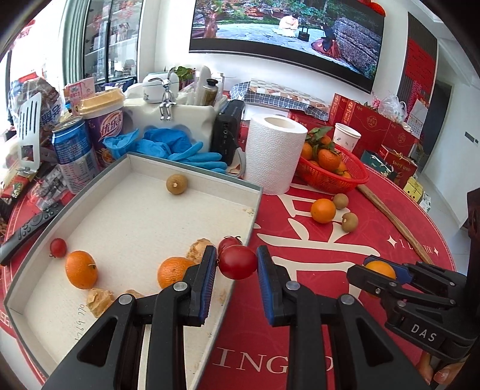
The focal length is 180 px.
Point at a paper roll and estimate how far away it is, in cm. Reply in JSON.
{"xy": [275, 140], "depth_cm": 20.7}
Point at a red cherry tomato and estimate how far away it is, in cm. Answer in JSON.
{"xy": [237, 260], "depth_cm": 10.7}
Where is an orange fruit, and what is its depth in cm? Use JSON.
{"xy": [172, 270], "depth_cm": 12.3}
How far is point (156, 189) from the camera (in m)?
0.234
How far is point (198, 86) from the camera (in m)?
0.227
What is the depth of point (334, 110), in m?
1.236
